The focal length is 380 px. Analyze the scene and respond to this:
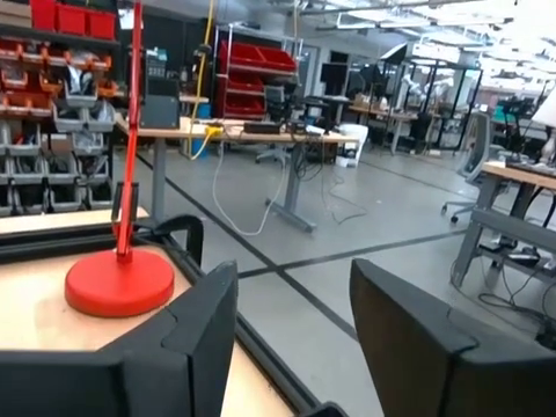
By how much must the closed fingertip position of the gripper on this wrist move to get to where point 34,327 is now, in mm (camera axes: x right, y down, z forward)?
(-291, 121, 310)

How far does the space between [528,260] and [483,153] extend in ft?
4.704

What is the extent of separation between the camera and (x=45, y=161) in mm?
1902

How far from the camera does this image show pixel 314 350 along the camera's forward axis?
169.6 centimetres

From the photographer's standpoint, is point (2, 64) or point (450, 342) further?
point (2, 64)

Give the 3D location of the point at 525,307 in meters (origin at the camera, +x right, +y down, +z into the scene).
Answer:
(1.456, 0.586, 2.287)

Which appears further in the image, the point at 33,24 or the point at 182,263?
the point at 33,24

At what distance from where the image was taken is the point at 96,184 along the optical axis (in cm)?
207.7

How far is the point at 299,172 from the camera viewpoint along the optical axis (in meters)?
3.057

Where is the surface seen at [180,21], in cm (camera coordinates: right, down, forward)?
(-119.1, -226.8, 445.4)

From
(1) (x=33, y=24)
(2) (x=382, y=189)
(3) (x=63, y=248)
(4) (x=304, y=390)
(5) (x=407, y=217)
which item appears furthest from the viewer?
(2) (x=382, y=189)

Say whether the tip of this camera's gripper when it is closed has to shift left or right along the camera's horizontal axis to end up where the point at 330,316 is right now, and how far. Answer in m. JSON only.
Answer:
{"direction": "right", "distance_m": 0.265}

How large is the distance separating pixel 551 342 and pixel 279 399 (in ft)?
7.242

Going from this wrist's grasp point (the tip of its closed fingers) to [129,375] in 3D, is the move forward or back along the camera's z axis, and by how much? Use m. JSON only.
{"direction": "back", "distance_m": 0.073}

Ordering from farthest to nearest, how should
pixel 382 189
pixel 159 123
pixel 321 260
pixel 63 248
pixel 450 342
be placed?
pixel 382 189
pixel 321 260
pixel 159 123
pixel 63 248
pixel 450 342

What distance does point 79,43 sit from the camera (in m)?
1.812

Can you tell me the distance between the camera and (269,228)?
293.8cm

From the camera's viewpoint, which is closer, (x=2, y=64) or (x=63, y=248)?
(x=63, y=248)

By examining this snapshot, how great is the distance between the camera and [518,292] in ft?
7.975

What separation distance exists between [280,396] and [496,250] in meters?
2.470

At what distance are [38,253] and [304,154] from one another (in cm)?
256.8

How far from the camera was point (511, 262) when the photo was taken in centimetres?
232.4

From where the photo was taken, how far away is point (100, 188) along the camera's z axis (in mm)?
2101

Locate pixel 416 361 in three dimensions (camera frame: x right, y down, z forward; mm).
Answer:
(26, 29, 71)

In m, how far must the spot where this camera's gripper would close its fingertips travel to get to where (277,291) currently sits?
2.055

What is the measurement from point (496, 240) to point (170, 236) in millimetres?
2443

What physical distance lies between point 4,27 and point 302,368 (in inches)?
79.42
